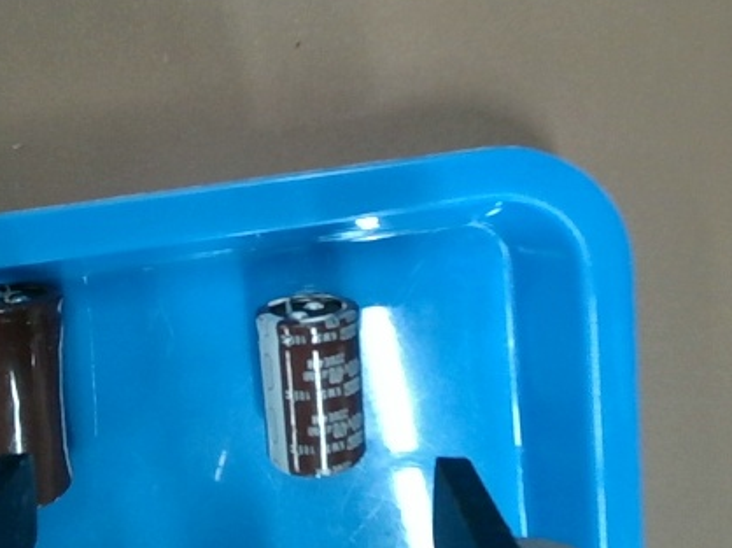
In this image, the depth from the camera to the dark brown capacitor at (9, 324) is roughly 18.5 cm.
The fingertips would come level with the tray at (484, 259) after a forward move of 5.2 cm.
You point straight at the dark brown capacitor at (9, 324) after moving 6.3 cm to the left and 3.6 cm up.
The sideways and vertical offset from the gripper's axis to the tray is 7.5 cm to the right and 5.1 cm up.
